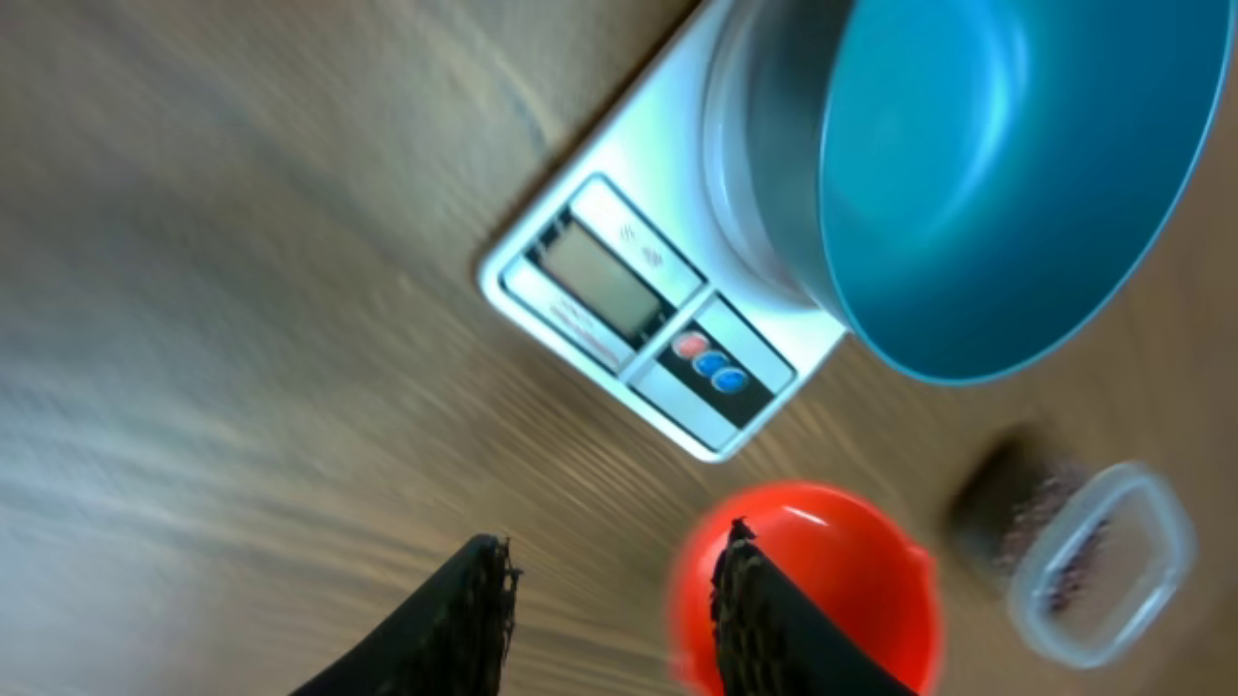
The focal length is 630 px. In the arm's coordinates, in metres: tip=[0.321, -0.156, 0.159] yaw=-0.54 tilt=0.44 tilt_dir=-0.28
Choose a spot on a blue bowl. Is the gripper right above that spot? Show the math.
Blue bowl: at (1020, 109)
Spot straight below the gripper: (436, 300)
Error right in the picture: about 0.229 m
Error up in the picture: about 0.072 m
Picture right, in the arm's axes = (cos(yaw), sin(yaw)) = (cos(-0.54), sin(-0.54)) = (0.858, -0.514)
Picture up, in the arm's axes = (-sin(yaw), cos(yaw)) = (0.514, 0.858)
Move = error right * picture right + error up * picture up = 0.229 * (0.858, -0.514) + 0.072 * (0.514, 0.858) = (0.233, -0.056) m
Target = tip + move = (0.321, -0.156) + (0.233, -0.056) = (0.554, -0.212) m
Distance to move = sqrt(0.233^2 + (-0.056)^2) = 0.240 m
Lined up (within 0.02 m)? 0.240 >= 0.02, so no
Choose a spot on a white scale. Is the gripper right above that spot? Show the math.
White scale: at (633, 271)
Spot straight below the gripper: (436, 300)
Error right in the picture: about 0.072 m
Error up in the picture: about 0.010 m
Picture right, in the arm's axes = (cos(yaw), sin(yaw)) = (cos(-0.54), sin(-0.54)) = (0.858, -0.514)
Picture up, in the arm's axes = (-sin(yaw), cos(yaw)) = (0.514, 0.858)
Move = error right * picture right + error up * picture up = 0.072 * (0.858, -0.514) + 0.010 * (0.514, 0.858) = (0.067, -0.028) m
Target = tip + move = (0.321, -0.156) + (0.067, -0.028) = (0.388, -0.184) m
Distance to move = sqrt(0.067^2 + (-0.028)^2) = 0.073 m
Lined up (within 0.02 m)? 0.073 >= 0.02, so no
